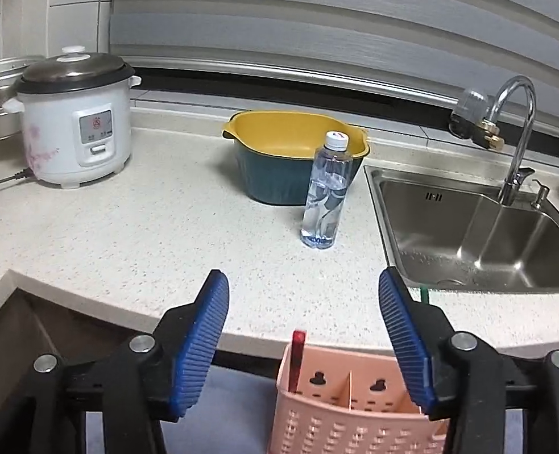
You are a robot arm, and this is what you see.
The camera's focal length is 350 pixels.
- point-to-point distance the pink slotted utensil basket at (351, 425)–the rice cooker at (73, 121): 60.2 centimeters.
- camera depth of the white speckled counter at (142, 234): 52.7 centimeters.
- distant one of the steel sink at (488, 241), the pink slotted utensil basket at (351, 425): The steel sink.
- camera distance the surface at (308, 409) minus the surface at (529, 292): -21.9 centimeters.
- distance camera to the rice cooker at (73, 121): 51.6 centimeters.
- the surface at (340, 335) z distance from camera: 41.2 centimeters.
